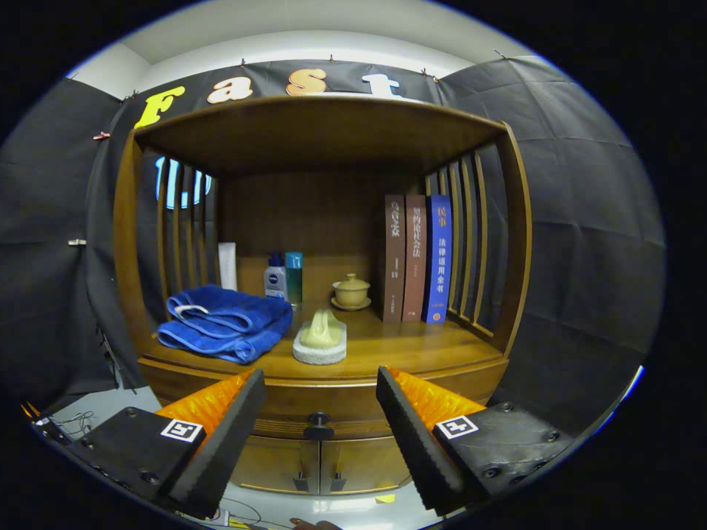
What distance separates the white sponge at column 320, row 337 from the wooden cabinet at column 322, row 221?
About 0.362 m
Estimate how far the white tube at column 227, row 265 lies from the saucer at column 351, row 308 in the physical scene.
About 0.300 m
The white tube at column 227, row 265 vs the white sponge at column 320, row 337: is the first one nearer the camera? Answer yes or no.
No
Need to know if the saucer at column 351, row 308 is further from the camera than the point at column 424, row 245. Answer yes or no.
Yes
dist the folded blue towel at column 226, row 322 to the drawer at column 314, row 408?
About 0.179 m
